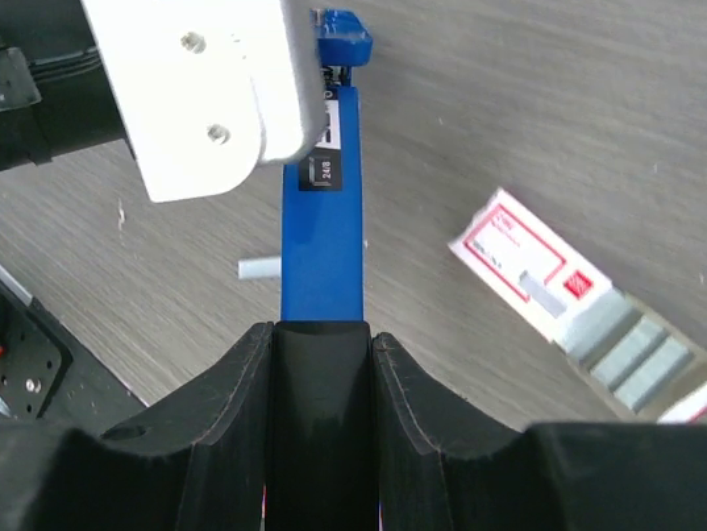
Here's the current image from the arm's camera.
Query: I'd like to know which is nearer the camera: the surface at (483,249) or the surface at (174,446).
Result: The surface at (174,446).
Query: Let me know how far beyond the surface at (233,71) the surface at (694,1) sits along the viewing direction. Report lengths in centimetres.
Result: 13.4 centimeters.
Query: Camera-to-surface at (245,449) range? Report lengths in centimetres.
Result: 9.9 centimeters.
